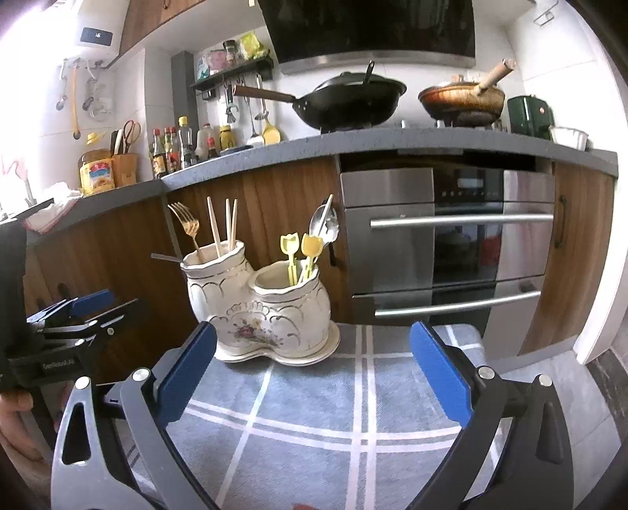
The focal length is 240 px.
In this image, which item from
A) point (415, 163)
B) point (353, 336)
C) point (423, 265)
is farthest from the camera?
point (423, 265)

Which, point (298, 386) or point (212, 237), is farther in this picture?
point (212, 237)

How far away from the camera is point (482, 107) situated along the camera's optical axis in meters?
0.475

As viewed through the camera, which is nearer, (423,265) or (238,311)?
(238,311)

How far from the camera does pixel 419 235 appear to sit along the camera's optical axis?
496mm

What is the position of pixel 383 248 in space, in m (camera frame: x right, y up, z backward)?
(0.161, 0.019, -0.523)

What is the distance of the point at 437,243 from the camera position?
49.4 centimetres

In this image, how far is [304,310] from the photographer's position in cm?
24.8

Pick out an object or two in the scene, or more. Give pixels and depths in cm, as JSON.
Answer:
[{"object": "utensils", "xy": [304, 251], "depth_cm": 26.6}, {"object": "cloth", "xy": [353, 412], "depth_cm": 21.0}, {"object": "holder", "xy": [259, 310], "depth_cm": 25.3}]

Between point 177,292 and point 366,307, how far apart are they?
0.520 m

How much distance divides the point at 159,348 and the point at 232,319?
0.429 metres

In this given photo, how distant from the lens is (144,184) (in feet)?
1.542

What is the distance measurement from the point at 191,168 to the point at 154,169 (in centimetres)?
52.4

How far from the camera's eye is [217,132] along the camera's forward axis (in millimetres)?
979

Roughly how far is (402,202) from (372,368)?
1.151 feet

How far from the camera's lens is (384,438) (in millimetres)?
173

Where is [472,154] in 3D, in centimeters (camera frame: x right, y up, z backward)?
(42.5, 27.2, -49.1)

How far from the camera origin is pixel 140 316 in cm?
14.3
